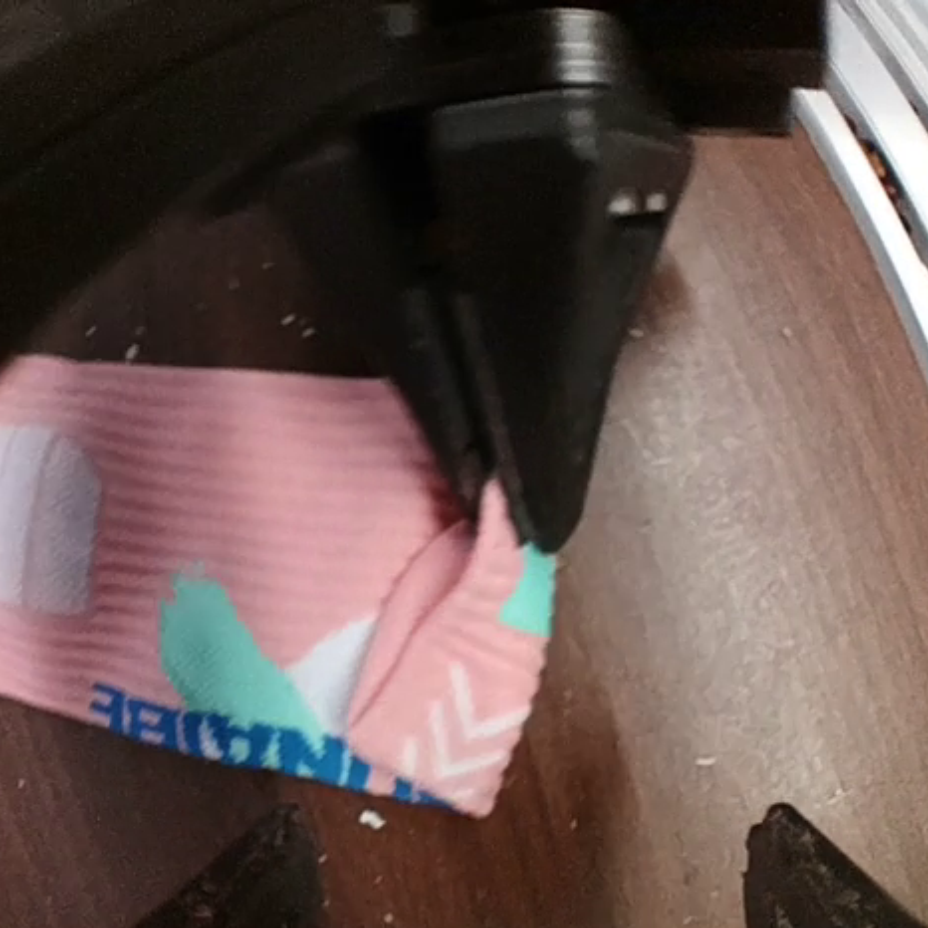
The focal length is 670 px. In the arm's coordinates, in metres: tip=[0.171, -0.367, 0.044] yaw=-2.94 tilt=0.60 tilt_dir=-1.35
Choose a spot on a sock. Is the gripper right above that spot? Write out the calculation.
Sock: pixel (218, 566)
Where the gripper would land: (533, 786)
Error right in the picture: about -0.066 m
Error up in the picture: about 0.044 m
Picture right, in the arm's axes = (cos(yaw), sin(yaw)) = (cos(-2.94), sin(-2.94)) = (-0.980, -0.200)
Picture up, in the arm's axes = (-sin(yaw), cos(yaw)) = (0.200, -0.980)
Move = error right * picture right + error up * picture up = -0.066 * (-0.980, -0.200) + 0.044 * (0.200, -0.980) = (0.073, -0.030) m
New position = tip + move = (0.171, -0.367) + (0.073, -0.030) = (0.244, -0.397) m
Length of the move = sqrt(0.073^2 + (-0.030)^2) = 0.079 m
Lined up (within 0.02 m)? 0.079 >= 0.02, so no
